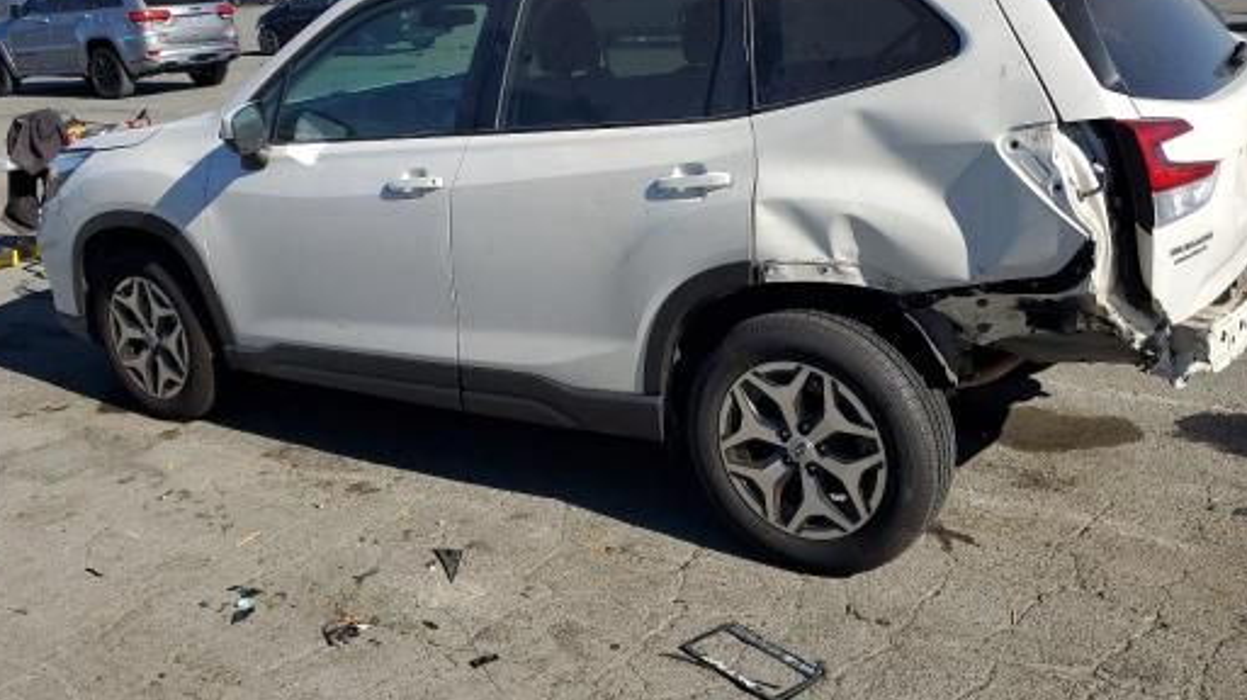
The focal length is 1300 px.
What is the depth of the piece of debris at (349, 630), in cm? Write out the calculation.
Endpoints: (323, 638), (369, 624)
Actual span ~ 13.3 cm
Span in the image = sqrt((369 - 323)**2 + (638 - 624)**2) = 48 px
Depth = focal length * actual span / span in the image = 1300 * 13.3 / 48 = 360.2 cm
